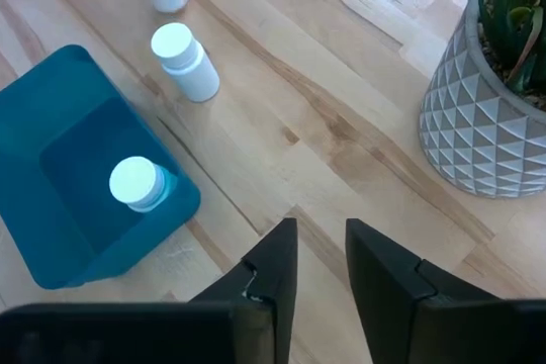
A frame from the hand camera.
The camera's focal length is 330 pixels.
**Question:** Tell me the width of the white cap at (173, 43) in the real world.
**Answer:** 3.4 cm

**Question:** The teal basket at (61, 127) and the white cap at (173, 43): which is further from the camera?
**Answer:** the teal basket

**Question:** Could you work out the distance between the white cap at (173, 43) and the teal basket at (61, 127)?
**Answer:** 16.2 cm

